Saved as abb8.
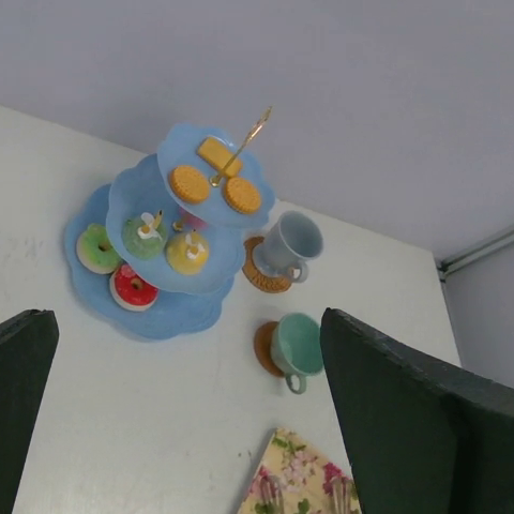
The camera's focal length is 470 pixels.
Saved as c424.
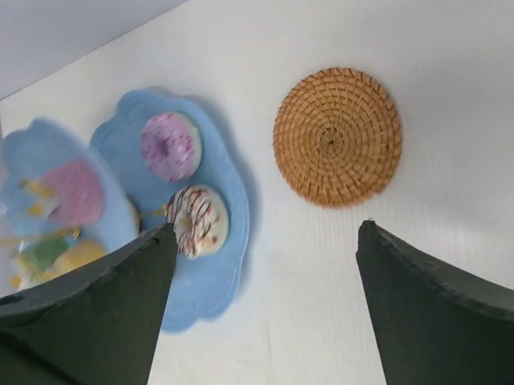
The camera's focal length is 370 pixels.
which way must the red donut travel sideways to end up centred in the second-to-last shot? right
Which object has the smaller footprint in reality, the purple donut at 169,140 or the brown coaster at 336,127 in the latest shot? purple donut
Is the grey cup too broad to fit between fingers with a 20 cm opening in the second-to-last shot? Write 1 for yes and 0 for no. 0
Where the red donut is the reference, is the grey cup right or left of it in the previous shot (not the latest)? right
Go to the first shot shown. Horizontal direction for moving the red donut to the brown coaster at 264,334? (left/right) right
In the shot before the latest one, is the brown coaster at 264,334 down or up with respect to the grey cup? down
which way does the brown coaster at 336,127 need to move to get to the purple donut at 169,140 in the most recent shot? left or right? left
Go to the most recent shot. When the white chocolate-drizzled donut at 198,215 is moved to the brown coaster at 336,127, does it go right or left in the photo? right
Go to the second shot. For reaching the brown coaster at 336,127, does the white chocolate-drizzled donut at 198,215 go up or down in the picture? up
